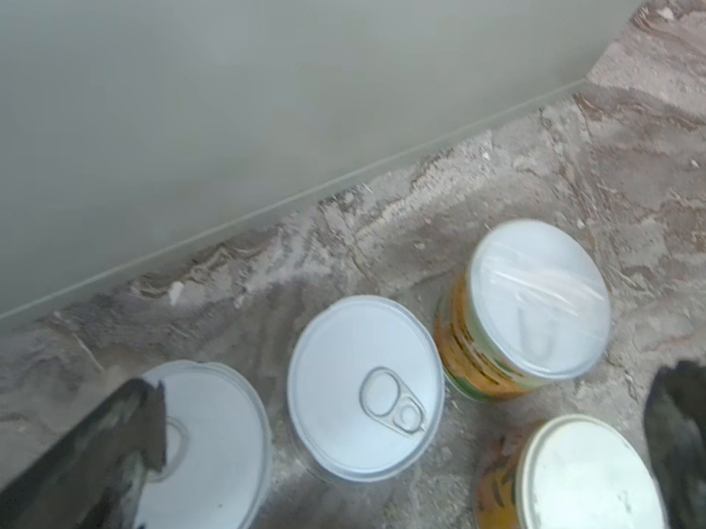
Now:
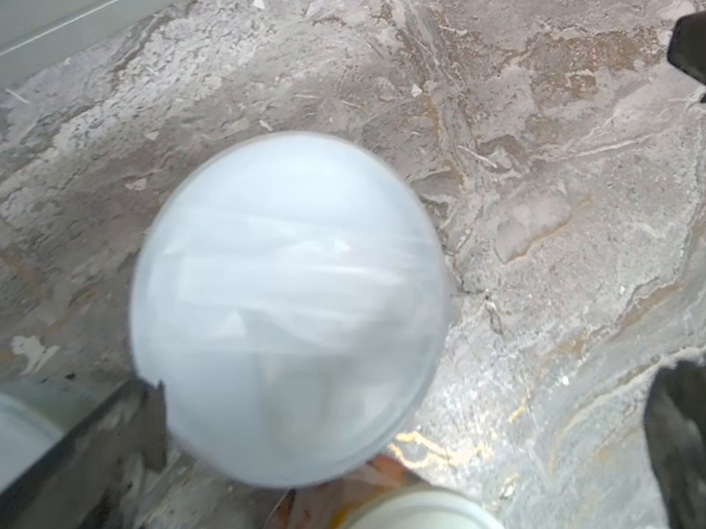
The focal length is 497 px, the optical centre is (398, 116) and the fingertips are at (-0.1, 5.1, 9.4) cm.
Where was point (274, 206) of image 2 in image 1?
[528, 250]
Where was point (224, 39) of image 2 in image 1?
[466, 173]
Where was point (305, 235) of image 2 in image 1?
[544, 267]
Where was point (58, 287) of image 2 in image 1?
[382, 291]
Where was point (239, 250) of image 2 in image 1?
[515, 265]
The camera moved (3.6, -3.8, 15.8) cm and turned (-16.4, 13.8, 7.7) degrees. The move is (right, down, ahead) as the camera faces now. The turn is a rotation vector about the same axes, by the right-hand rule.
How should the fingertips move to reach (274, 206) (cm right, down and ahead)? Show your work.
Same point in image 1: (528, 250)
Lens distortion: small
Corrected for the turn = (528, 250) rotated by (16.4, -13.8, -7.7) degrees = (409, 93)
Parallax in x = 409 - 274 = 135 px
Pixels from centre = 409 - 398 = 11 px
Depth = (focal length * move right - pixels from centre * move ahead) / parallax = (497 * 3.6 - 11 * 15.8) / 135 = (1789.2 - 173.8) / 135 = 1615.4 / 135 = 12.0 cm
Right of the camera ~ -3.0 cm
Down from the camera ~ 2.0 cm
Offset = (right, down, depth) - fingertips = (-3.0, 2.0, 12.0) - (-0.1, 5.1, 9.4) = (-2.9, -3.1, 2.6) cm
Is that point where the fingertips would close? no
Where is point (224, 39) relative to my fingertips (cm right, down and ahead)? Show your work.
Same point in image 1: (466, 173)
Lens distortion: small
Corrected for the turn = (466, 173) rotated by (16.4, -13.8, -7.7) degrees = (343, 28)
Parallax in x = 343 - 224 = 119 px
Pixels from centre = 343 - 398 = -55 px
Depth = (focal length * move right - pixels from centre * move ahead) / parallax = (497 * 3.6 - (-55) * 15.8) / 119 = (1789.2 - (-869)) / 119 = 2658.2 / 119 = 22.3 cm
Right of the camera ~ -7.9 cm
Down from the camera ~ -3.2 cm
Offset = (right, down, depth) - fingertips = (-7.9, -3.2, 22.3) - (-0.1, 5.1, 9.4) = (-7.8, -8.3, 12.9) cm
Is that point where the fingertips would close? no
